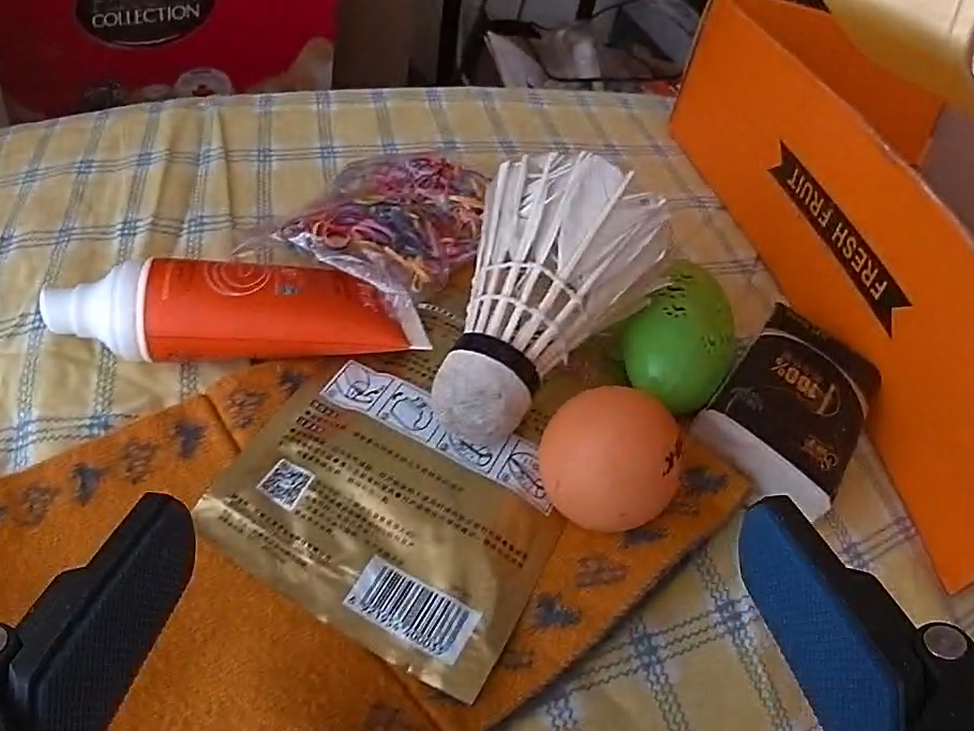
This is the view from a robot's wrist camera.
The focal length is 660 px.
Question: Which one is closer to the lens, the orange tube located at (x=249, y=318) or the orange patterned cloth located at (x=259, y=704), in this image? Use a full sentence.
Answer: Depth-wise, of the orange tube located at (x=249, y=318) and the orange patterned cloth located at (x=259, y=704), the nearer is the orange patterned cloth.

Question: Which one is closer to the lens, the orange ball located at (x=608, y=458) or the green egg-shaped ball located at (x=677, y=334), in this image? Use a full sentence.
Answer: Depth-wise, of the orange ball located at (x=608, y=458) and the green egg-shaped ball located at (x=677, y=334), the nearer is the orange ball.

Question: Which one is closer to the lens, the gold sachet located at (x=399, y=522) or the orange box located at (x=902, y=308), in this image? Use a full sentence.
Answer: Depth-wise, of the gold sachet located at (x=399, y=522) and the orange box located at (x=902, y=308), the nearer is the gold sachet.

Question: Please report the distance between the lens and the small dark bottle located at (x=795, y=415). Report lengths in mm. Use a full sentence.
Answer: From the lens, the small dark bottle located at (x=795, y=415) is about 190 mm away.

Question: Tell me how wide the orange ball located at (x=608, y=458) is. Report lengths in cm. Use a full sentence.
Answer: The breadth of the orange ball located at (x=608, y=458) is about 3.6 cm.

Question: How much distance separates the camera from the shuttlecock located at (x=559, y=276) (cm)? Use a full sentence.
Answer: In this image, the depth of the shuttlecock located at (x=559, y=276) is roughly 17.9 cm.

